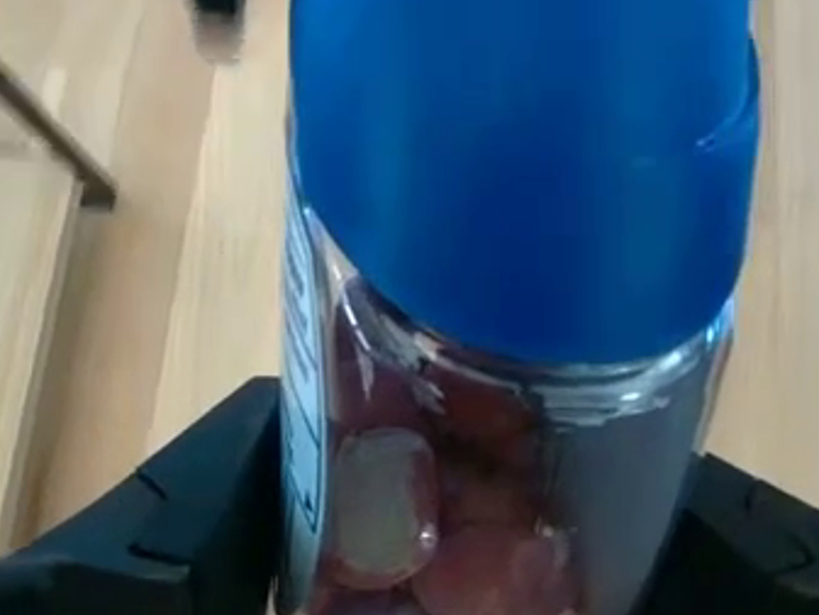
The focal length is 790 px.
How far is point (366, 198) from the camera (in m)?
0.065
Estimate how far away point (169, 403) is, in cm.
37.7
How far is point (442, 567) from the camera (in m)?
0.072
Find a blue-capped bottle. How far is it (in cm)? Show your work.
Pixel: (500, 284)
Edge pixels: (283, 278), (731, 293)
Apparent span = sqrt((731 - 283)^2 + (293 - 278)^2) = 448 px
Actual span: about 3.8 cm
Distance from the camera = focal length * actual span / apparent span = 790 * 3.8 / 448 = 6.7 cm
